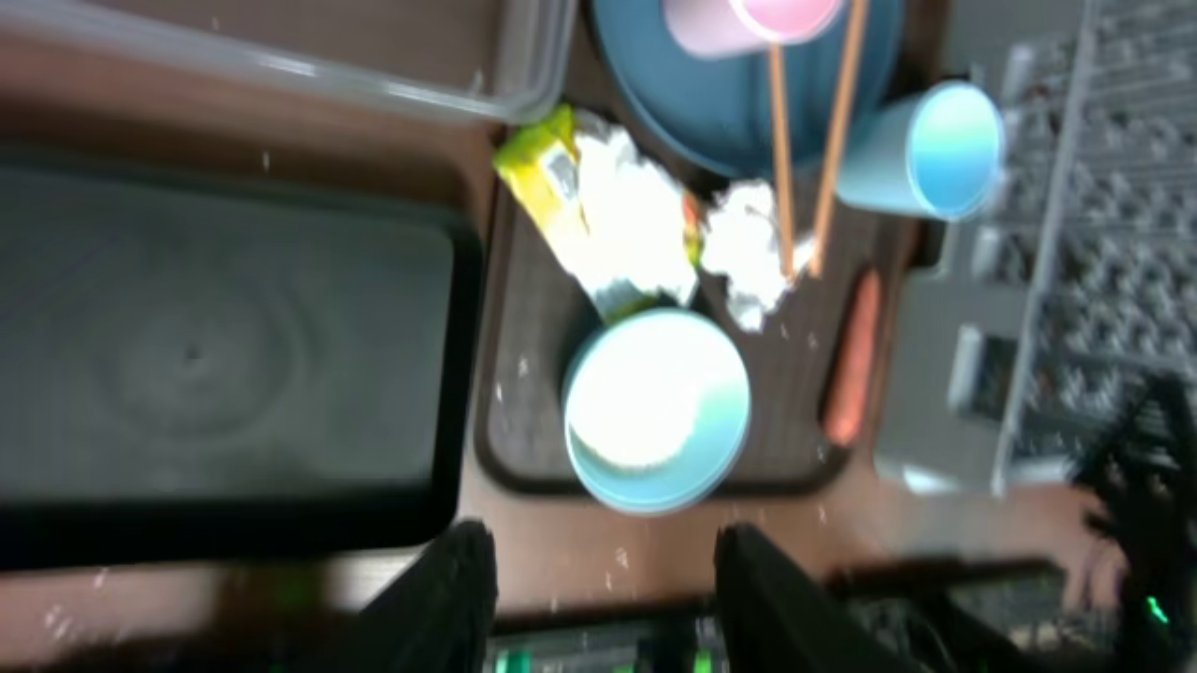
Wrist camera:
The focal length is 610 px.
[request] Tell me the distance from the camera to the light blue bowl at (x=666, y=339).
Options: 37 centimeters | 58 centimeters
[reply] 37 centimeters
[request] Does a 5 centimeters opening suffice to grasp the light blue bowl at (x=666, y=339) across its width?
Options: Yes | No
[reply] No
[request] Straight-line distance, the dark blue plate at (x=700, y=100) to the light blue bowl at (x=666, y=339)?
Options: 15 centimeters | 5 centimeters | 7 centimeters | 10 centimeters
[reply] 15 centimeters
[request] Find the depth of the pink cup at (x=721, y=28).
Options: 303 centimeters | 142 centimeters | 66 centimeters | 31 centimeters
[reply] 31 centimeters
